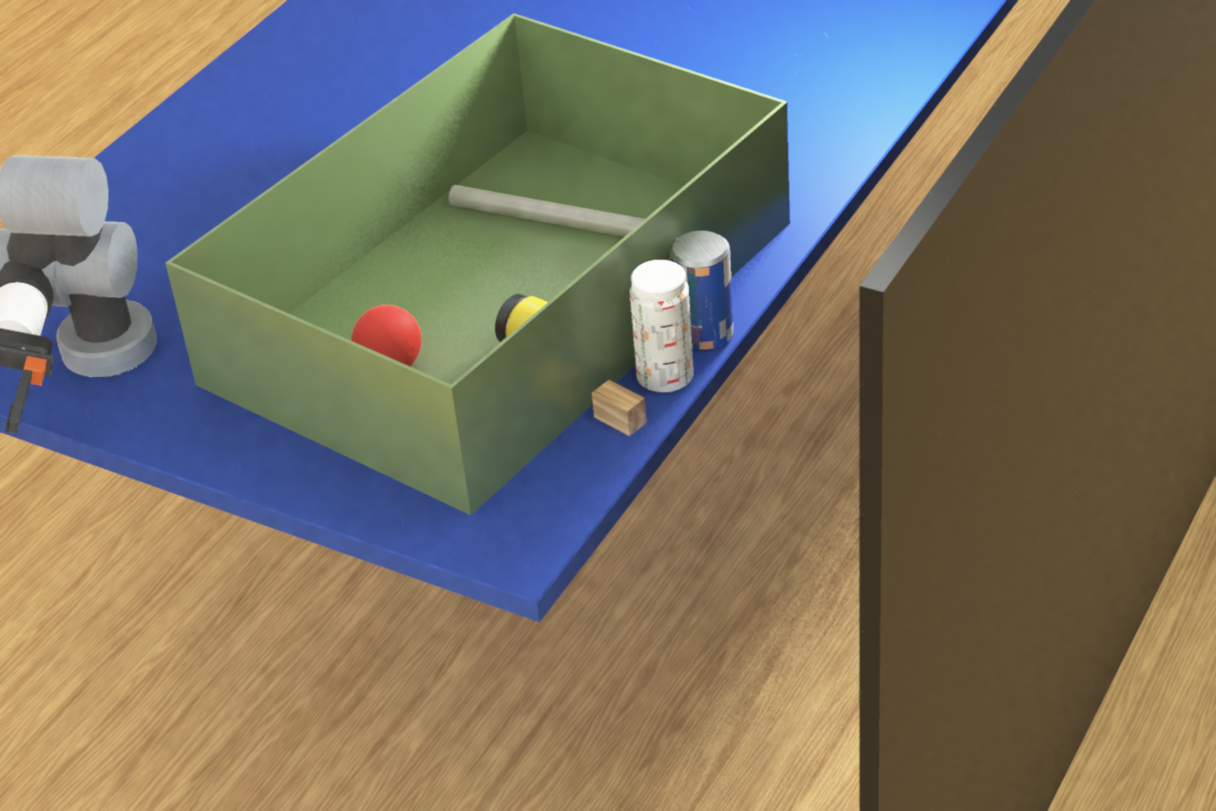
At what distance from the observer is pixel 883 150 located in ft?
8.961

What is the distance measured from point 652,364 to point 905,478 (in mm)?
549

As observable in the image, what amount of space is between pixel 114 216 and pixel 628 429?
2.592 feet

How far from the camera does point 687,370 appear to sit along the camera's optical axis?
2.392 meters

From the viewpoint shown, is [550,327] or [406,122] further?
[406,122]

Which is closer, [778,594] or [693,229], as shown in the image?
[693,229]

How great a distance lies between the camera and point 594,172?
2735 millimetres

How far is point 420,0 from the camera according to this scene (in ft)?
10.173

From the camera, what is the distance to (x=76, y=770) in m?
2.992

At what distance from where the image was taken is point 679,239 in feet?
7.908

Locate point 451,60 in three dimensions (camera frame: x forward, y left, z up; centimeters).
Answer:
(264.2, 18.7, 41.2)

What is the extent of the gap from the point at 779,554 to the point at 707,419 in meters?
0.325

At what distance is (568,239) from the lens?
263.0 centimetres

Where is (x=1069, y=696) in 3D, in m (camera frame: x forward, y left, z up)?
(2.747, -0.573, -0.362)

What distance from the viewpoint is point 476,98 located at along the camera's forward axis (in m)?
2.707

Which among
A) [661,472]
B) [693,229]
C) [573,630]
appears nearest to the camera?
[693,229]

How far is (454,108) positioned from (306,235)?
0.271 meters
